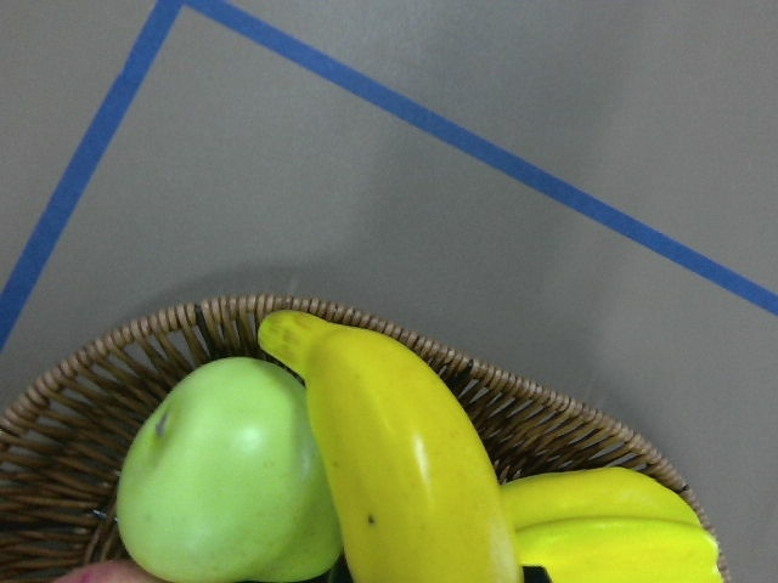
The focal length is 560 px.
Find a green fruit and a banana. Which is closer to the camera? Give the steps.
Green fruit: pixel (223, 498), depth ~ 16.9 cm
Banana: pixel (415, 486), depth ~ 12.3 cm
Compare the depths: 12.3 < 16.9
Answer: banana
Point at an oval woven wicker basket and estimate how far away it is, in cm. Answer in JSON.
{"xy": [68, 430], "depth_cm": 20.6}
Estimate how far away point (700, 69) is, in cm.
28.7
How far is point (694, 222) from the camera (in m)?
0.284
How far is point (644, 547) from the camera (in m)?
0.194
